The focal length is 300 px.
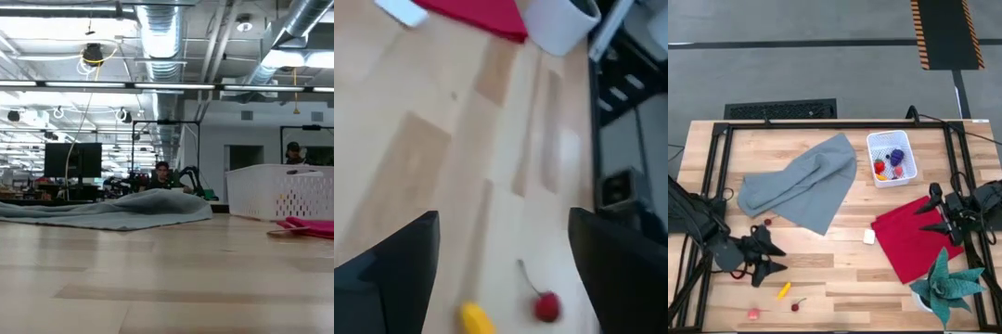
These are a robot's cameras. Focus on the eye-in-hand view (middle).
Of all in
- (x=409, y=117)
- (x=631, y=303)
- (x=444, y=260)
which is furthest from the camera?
(x=409, y=117)

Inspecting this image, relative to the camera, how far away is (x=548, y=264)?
278mm

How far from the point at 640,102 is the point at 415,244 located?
2.503ft

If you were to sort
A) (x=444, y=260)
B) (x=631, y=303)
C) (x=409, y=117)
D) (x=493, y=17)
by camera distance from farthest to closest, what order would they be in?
1. (x=493, y=17)
2. (x=409, y=117)
3. (x=444, y=260)
4. (x=631, y=303)

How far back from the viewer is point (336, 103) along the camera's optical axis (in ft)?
0.737

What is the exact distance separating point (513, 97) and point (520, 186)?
120 mm

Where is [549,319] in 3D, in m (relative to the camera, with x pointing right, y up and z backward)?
(0.038, -0.120, -0.238)

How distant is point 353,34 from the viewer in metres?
0.266

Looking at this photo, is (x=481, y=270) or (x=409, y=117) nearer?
(x=481, y=270)

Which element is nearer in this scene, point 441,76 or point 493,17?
point 441,76

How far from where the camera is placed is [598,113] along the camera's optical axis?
1.566 feet

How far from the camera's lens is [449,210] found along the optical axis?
242 millimetres

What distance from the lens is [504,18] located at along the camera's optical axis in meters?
0.418

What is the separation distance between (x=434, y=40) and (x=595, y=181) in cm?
25.2

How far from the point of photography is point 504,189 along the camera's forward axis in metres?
0.288

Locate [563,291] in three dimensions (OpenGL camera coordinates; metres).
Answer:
(0.056, -0.113, -0.275)

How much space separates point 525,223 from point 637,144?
8.292ft

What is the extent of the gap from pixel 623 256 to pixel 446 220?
0.178 m

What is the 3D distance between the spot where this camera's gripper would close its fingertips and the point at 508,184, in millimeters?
186

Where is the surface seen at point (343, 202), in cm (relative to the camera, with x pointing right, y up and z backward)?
(-10.7, -2.4, -19.5)

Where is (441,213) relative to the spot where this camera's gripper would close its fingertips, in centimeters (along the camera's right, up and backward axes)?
(-4.9, -1.7, -12.7)

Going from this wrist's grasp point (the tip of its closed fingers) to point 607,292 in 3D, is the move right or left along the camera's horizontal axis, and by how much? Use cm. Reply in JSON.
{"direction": "right", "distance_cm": 2.8}

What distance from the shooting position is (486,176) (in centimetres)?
28.3

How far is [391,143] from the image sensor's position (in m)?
0.237

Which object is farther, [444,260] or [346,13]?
[346,13]

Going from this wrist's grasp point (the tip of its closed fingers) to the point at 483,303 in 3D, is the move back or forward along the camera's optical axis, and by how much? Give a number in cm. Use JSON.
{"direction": "forward", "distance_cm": 11.4}

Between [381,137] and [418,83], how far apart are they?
0.077 m
